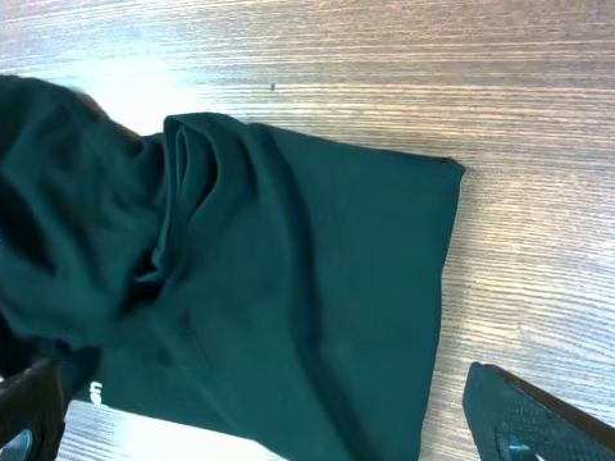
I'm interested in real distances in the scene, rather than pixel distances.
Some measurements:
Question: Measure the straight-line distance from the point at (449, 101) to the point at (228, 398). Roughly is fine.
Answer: 24cm

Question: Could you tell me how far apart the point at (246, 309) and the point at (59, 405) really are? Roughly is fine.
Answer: 19cm

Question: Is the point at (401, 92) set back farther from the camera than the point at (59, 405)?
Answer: yes

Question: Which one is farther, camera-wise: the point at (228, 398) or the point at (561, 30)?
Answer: the point at (228, 398)

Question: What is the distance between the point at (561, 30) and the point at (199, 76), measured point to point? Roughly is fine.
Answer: 22cm

